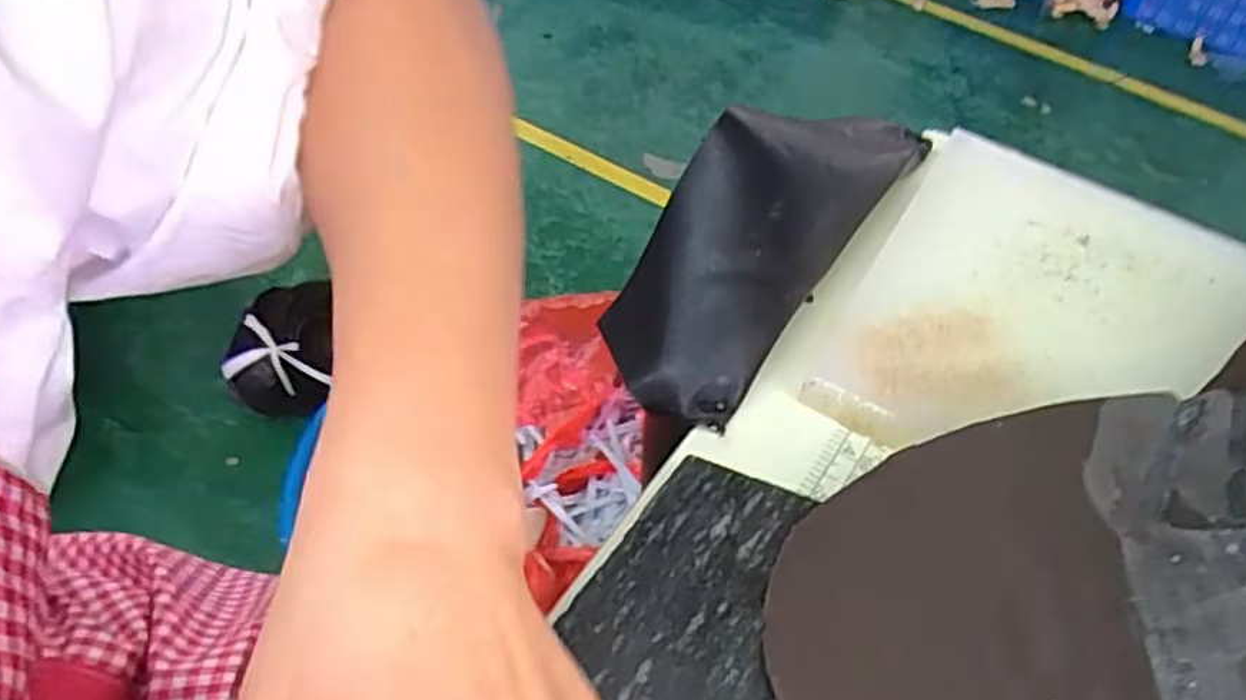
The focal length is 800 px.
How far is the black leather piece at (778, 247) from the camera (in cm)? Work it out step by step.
Endpoints: (871, 118), (652, 413)
Real span ≈ 16.3 cm
Span in pixels = √((871 − 652)² + (413 − 118)²) = 367 px
Depth = focal length × real span ÷ span in pixels = 800 × 16.3 ÷ 367 = 35.5 cm
